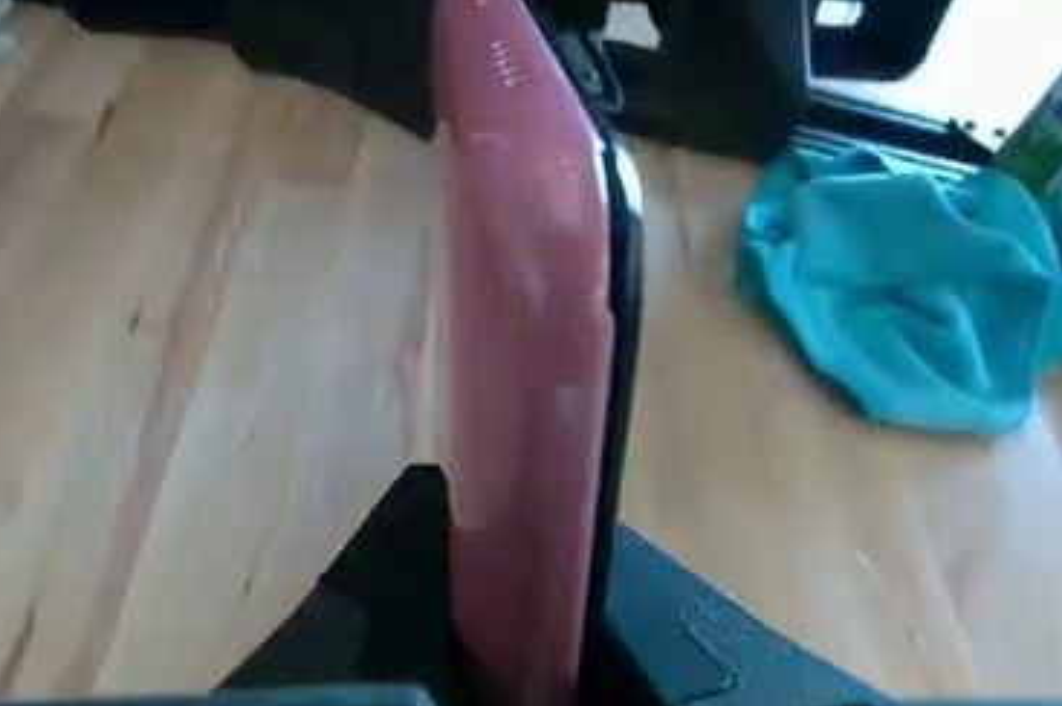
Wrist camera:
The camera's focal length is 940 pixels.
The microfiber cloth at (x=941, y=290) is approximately 16.0 centimetres in width.
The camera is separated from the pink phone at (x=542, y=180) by 5.9 centimetres.
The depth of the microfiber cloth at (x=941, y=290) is 44.5 centimetres.
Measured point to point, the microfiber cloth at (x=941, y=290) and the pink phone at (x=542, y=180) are 45.5 centimetres apart.
